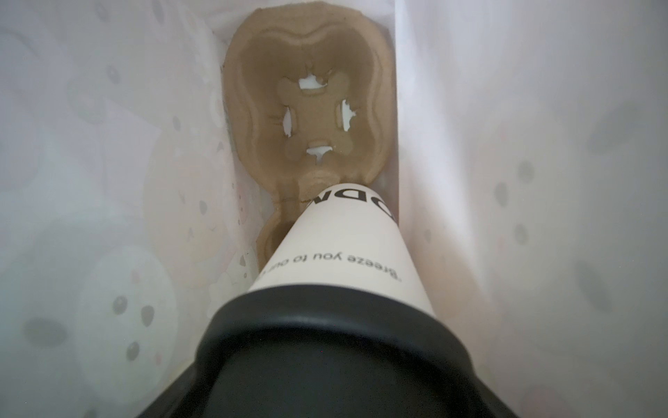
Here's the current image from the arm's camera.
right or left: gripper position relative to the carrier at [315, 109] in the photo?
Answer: right
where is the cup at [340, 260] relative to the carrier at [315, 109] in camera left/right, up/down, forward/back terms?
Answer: right 14mm, down 91mm and back 105mm
